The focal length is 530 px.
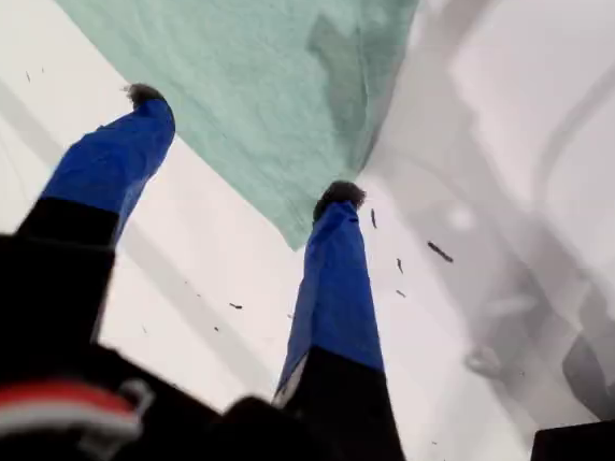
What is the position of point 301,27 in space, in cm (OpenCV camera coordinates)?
(-0.3, -9.6, 25.0)

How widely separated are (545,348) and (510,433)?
56 millimetres

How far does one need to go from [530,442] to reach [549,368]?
1.86 inches

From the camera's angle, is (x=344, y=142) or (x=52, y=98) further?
(x=52, y=98)

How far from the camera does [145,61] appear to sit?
31.5cm

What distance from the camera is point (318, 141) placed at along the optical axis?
269mm

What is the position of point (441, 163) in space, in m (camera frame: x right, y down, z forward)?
(0.062, -0.031, 0.243)

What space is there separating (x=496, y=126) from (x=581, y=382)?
0.13 metres

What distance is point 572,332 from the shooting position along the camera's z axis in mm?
242

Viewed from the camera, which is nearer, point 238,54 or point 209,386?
point 238,54

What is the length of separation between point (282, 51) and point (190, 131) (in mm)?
78

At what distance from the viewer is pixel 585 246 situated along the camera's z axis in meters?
0.23

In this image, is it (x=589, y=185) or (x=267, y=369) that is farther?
(x=267, y=369)

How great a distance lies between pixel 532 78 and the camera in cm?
21.4

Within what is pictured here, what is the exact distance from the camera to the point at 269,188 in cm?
29.4

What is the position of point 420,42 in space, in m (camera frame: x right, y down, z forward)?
(0.049, -0.082, 0.229)

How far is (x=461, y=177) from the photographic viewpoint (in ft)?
0.79

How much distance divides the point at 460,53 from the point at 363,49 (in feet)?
0.14

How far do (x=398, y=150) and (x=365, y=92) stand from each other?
31 millimetres

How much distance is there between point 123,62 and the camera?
325mm

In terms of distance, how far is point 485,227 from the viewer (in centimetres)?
24.4
